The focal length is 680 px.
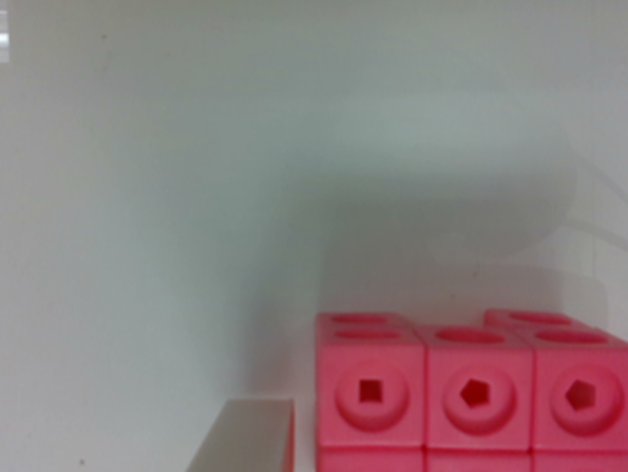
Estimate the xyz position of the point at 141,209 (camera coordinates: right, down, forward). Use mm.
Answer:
(-40, -6, 159)

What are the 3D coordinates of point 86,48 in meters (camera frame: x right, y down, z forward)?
(-0.052, -0.042, 0.158)

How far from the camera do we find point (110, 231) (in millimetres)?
159

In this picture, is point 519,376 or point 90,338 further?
point 90,338

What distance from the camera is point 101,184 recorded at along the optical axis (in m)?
0.159

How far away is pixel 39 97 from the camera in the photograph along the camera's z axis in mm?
158

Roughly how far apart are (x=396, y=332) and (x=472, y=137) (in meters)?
0.053

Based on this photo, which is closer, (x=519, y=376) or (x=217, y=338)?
(x=519, y=376)

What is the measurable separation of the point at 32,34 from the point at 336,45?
0.225 ft

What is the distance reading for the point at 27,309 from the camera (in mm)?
160

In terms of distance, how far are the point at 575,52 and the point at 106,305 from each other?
12.4 cm

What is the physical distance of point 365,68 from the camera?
6.27 inches

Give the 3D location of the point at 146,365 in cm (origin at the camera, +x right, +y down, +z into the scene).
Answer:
(-3.9, 3.0, 16.1)

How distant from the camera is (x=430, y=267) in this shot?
0.530 ft

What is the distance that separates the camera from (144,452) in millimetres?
162

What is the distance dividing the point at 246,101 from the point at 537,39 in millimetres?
69

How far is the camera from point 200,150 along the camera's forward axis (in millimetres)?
159

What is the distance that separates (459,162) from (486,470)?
0.070 meters

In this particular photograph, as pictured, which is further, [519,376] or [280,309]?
[280,309]

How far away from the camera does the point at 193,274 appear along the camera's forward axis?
16.0cm
